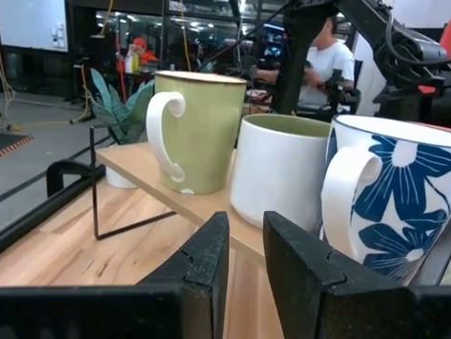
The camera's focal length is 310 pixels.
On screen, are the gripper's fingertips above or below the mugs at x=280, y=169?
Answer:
In the picture, the gripper's fingertips are below the mugs at x=280, y=169.
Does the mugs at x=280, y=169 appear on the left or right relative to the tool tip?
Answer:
Pretty sure it's right.
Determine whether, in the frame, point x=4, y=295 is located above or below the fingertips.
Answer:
In the frame, point x=4, y=295 is below the fingertips.
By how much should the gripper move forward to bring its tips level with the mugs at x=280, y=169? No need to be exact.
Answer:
About 13 centimeters along the axis.
